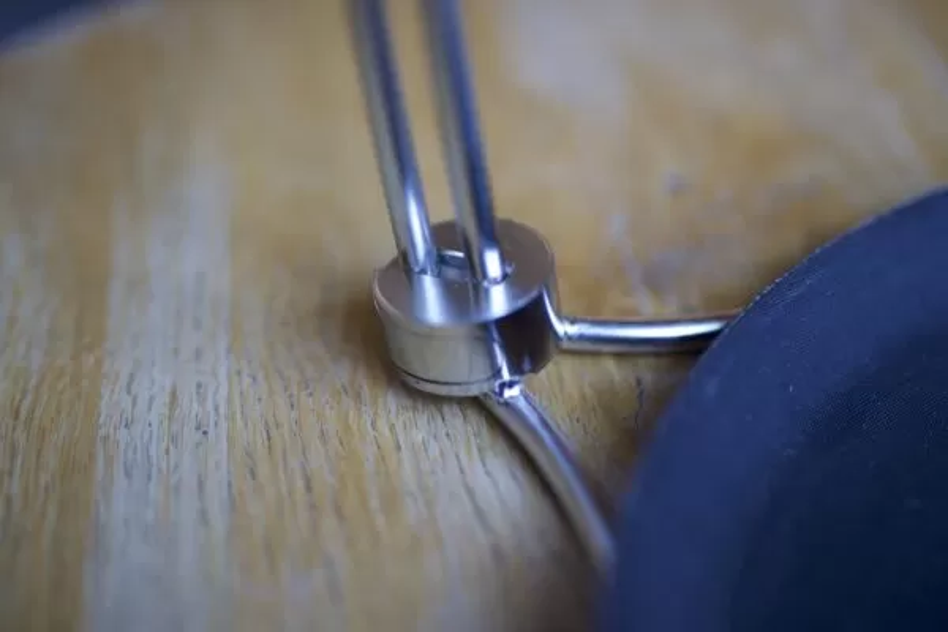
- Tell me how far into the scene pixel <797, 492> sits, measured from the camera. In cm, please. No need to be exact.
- about 20 centimetres
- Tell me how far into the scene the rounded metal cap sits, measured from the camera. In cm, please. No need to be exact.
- about 22 centimetres
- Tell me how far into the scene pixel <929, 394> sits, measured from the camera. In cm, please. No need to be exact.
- about 22 centimetres
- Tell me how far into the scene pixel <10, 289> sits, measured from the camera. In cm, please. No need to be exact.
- about 27 centimetres
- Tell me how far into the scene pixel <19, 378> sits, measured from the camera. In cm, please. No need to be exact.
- about 25 centimetres
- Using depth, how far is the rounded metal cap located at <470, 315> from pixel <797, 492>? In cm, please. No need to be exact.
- about 5 centimetres
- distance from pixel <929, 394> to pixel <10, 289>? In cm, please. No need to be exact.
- about 16 centimetres
